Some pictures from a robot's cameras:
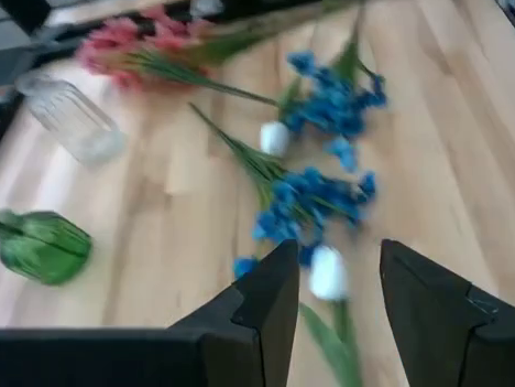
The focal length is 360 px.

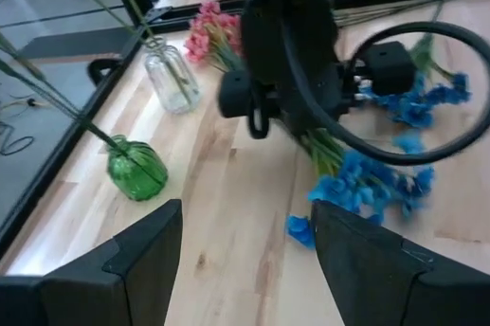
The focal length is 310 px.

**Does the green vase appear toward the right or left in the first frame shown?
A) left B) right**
A) left

